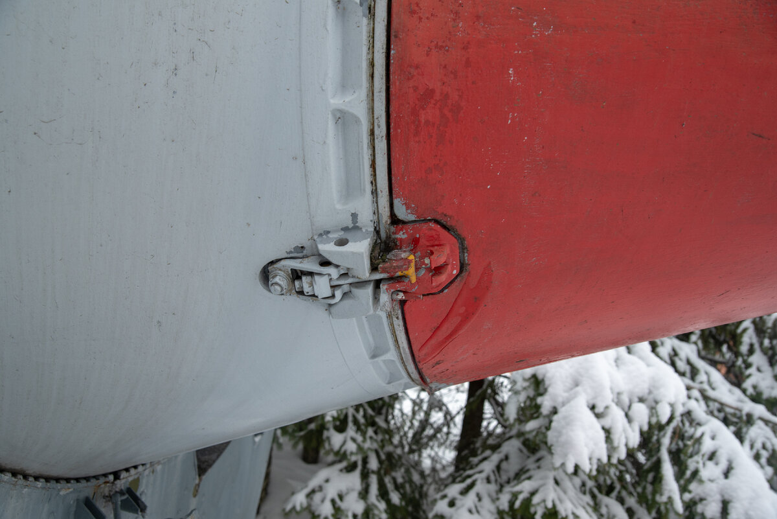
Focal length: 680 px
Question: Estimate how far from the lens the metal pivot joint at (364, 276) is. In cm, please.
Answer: Approximately 117.7 cm.

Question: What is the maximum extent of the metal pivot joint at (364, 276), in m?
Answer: Approximately 0.340 m.

